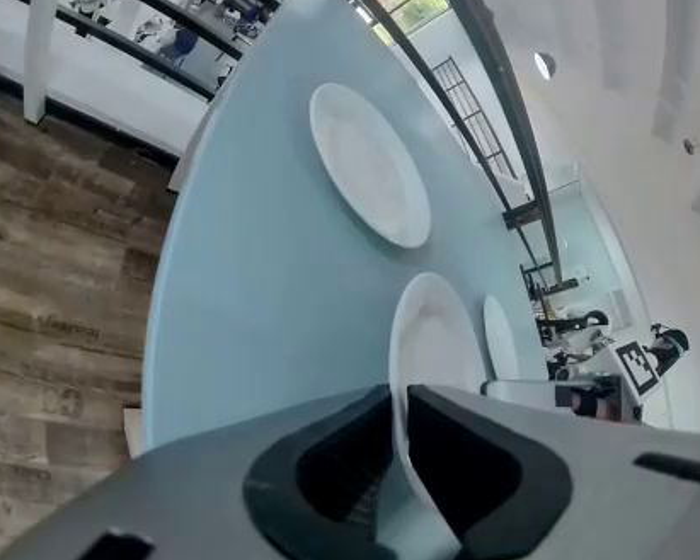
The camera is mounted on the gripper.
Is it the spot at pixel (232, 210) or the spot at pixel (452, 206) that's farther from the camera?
the spot at pixel (452, 206)
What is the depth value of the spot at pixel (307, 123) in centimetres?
15.5 centimeters
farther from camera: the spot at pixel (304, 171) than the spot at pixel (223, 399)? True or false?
true
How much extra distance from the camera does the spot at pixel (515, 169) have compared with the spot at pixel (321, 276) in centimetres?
398.7 centimeters
